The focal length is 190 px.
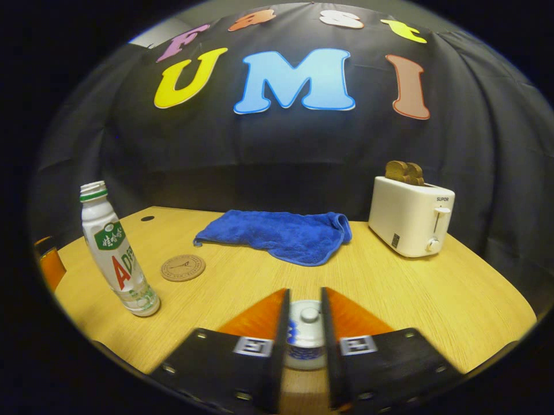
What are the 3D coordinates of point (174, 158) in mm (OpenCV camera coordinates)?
(-381, -204, 577)

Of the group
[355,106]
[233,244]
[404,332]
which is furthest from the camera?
[355,106]

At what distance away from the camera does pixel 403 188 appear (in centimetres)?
30.6

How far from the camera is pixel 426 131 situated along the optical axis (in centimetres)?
42.5

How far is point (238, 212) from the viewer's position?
554mm

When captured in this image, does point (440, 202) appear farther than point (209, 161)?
No

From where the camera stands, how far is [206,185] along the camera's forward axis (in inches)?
23.35

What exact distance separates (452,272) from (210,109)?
2.653ft

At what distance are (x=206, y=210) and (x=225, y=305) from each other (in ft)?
1.58

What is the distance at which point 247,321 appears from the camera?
8.9 centimetres

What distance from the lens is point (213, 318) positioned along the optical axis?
0.18 metres

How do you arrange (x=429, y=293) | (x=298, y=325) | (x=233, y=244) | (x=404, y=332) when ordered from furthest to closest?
(x=233, y=244) → (x=429, y=293) → (x=298, y=325) → (x=404, y=332)

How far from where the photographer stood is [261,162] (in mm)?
538

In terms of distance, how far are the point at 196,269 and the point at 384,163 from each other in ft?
1.94

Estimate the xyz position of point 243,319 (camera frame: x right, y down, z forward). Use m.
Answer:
(-0.023, 0.077, 0.092)

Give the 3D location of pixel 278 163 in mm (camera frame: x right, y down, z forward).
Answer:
(2, -149, 532)

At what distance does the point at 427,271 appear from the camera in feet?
0.76

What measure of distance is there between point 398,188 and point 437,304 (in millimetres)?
274

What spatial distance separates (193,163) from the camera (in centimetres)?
57.2

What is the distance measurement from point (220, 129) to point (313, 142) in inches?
11.65

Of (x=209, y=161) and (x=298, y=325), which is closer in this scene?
(x=298, y=325)

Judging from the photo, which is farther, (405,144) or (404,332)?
(405,144)

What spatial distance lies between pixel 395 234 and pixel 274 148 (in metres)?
0.42
